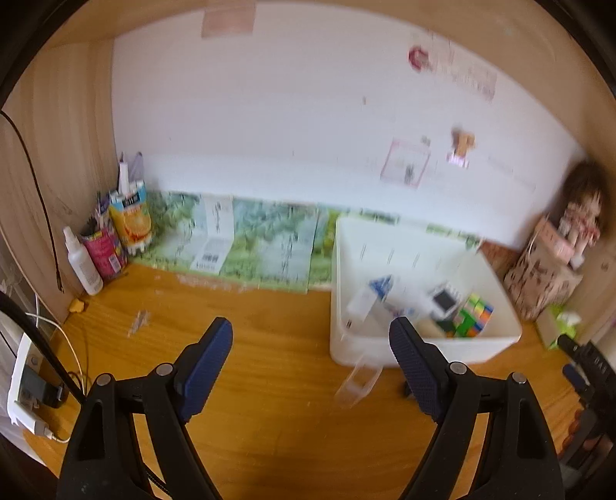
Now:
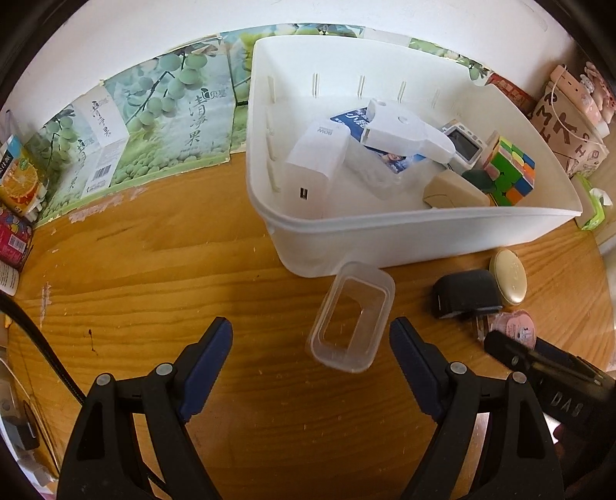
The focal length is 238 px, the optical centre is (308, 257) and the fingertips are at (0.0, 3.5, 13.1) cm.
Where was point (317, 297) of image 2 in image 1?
[344, 374]
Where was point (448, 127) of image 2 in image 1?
[440, 287]
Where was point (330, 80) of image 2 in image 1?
[373, 249]
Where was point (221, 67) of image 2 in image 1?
[311, 225]
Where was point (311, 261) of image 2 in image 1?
[347, 356]
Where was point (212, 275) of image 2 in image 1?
[290, 352]
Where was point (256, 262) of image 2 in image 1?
[316, 351]
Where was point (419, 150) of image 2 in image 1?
[412, 307]
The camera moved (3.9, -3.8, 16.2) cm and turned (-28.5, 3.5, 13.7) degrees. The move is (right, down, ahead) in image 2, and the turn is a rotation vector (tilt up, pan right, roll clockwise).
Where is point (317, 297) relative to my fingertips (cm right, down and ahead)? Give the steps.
Match in image 1: (344, 374)
Lens distortion: too large to triangulate
Estimated depth ~ 15.9 cm
Right of the camera = (x - centre x) * depth / focal length = (317 - 308) * 15.9 / 238 = 0.6 cm
Down from the camera = (y - centre y) * depth / focal length = (297 - 257) * 15.9 / 238 = 2.7 cm
From the fingertips = (right, down, depth) - fingertips = (0.6, 2.7, 15.9) - (0.0, 3.5, 13.1) = (0.6, -0.8, 2.8) cm
Between the fingers? no
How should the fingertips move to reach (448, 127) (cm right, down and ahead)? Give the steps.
Match in image 1: (440, 287)
Lens distortion: too large to triangulate
Estimated depth ~ 20.9 cm
Right of the camera ~ 16.2 cm
Down from the camera ~ -15.1 cm
From the fingertips = (right, down, depth) - fingertips = (16.2, -15.1, 20.9) - (0.0, 3.5, 13.1) = (16.2, -18.6, 7.8) cm
Between the fingers? no
